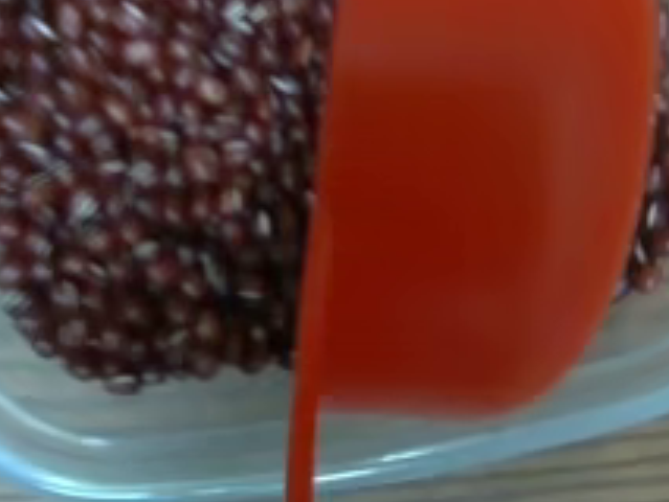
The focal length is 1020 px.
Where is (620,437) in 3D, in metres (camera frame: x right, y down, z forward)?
(0.071, 0.046, 0.253)

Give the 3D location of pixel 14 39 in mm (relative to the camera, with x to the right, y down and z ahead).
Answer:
(-59, -39, 187)

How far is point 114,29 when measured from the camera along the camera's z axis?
189 mm

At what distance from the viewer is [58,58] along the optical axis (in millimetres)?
189

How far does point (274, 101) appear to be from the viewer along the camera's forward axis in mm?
195

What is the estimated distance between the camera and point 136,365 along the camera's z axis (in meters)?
0.20

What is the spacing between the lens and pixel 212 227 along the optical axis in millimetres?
197

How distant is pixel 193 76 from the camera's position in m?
0.19

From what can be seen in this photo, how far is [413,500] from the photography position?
0.822 feet

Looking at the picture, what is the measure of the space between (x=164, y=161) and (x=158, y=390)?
0.05 metres

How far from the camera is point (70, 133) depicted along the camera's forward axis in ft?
0.62

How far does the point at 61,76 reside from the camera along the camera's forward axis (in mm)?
189

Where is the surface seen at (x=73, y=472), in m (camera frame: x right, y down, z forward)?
(-0.043, 0.036, 0.167)
